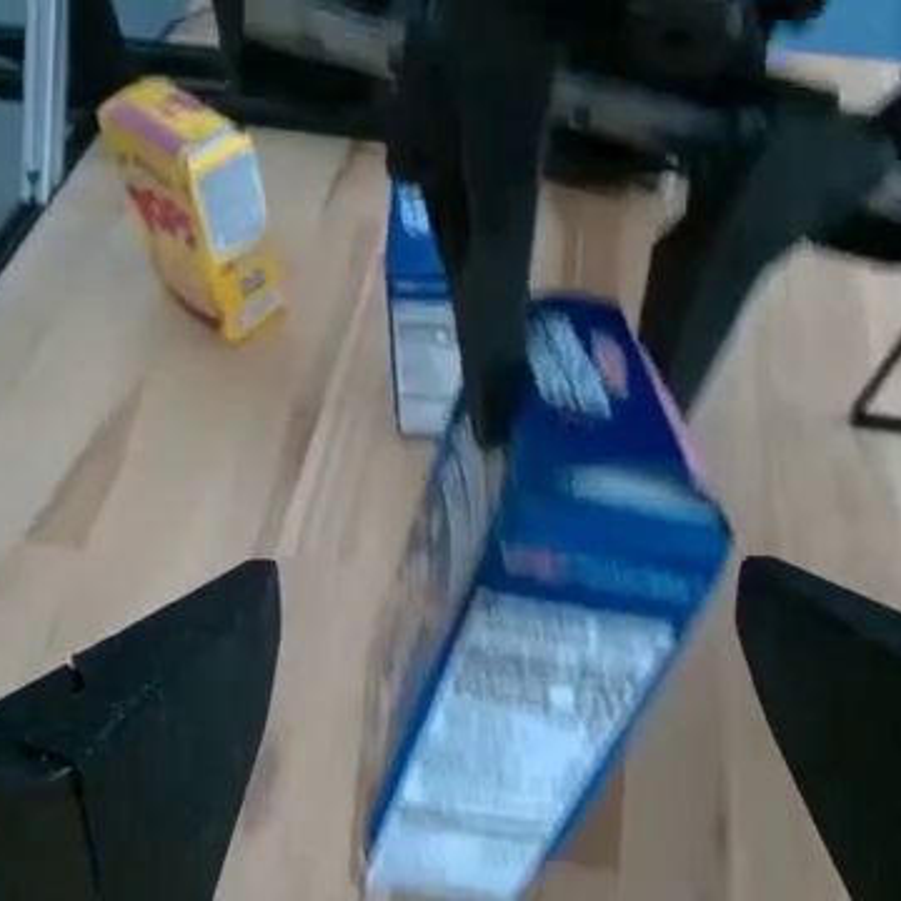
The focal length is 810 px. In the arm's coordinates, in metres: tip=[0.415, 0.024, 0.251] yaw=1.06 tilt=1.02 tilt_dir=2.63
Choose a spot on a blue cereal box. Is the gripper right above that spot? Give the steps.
Blue cereal box: pixel (416, 284)
Going straight down, the gripper lands at: (495, 712)
Error right in the picture: about -0.021 m
Error up in the picture: about 0.219 m
Picture right, in the arm's axes = (cos(yaw), sin(yaw)) = (cos(1.06), sin(1.06)) = (0.489, 0.872)
Picture up, in the arm's axes = (-sin(yaw), cos(yaw)) = (-0.872, 0.489)
Move = error right * picture right + error up * picture up = -0.021 * (0.489, 0.872) + 0.219 * (-0.872, 0.489) = (-0.201, 0.089) m
Target = tip + move = (0.415, 0.024) + (-0.201, 0.089) = (0.214, 0.113) m
Length of the move = sqrt((-0.201)^2 + 0.089^2) = 0.220 m
Lined up (within 0.02 m)? 0.220 >= 0.02, so no
